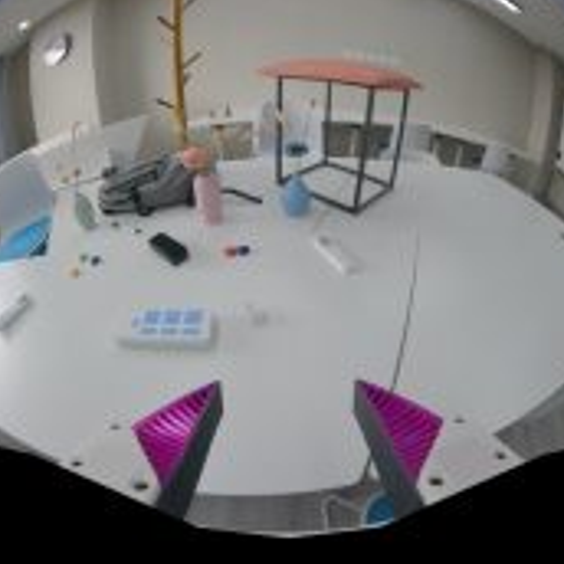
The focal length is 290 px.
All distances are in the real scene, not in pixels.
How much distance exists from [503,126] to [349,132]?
7.543ft

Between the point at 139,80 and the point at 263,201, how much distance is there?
255.7cm

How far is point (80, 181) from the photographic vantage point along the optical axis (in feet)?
4.778

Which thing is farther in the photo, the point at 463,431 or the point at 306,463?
the point at 306,463

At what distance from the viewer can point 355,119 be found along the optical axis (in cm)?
222.5

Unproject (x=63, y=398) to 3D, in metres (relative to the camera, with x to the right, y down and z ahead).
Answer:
(-0.439, 0.235, 0.407)

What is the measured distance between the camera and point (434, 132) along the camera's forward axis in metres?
2.432

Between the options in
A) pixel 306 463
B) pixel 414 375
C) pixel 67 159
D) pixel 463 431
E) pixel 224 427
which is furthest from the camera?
pixel 67 159

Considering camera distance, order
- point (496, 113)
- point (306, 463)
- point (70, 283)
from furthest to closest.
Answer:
point (496, 113) > point (70, 283) > point (306, 463)

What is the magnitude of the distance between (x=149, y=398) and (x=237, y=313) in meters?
0.253

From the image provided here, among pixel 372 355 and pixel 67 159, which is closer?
pixel 372 355

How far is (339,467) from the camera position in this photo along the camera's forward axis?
36.0cm

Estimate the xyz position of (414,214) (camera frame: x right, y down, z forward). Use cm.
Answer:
(46.9, -23.7, 92.0)

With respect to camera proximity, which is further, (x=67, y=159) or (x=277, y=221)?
(x=67, y=159)

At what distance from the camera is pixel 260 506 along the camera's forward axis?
98.4 cm

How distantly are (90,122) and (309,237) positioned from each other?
2731mm

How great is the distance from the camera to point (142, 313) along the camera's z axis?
54.4cm

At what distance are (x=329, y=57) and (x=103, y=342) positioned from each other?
2.959 meters

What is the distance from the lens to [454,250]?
762 millimetres

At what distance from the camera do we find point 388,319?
57.5 centimetres

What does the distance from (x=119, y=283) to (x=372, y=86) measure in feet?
2.714

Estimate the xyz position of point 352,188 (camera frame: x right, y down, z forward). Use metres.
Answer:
(0.271, -0.360, 1.044)

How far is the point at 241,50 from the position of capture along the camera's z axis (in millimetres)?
2048
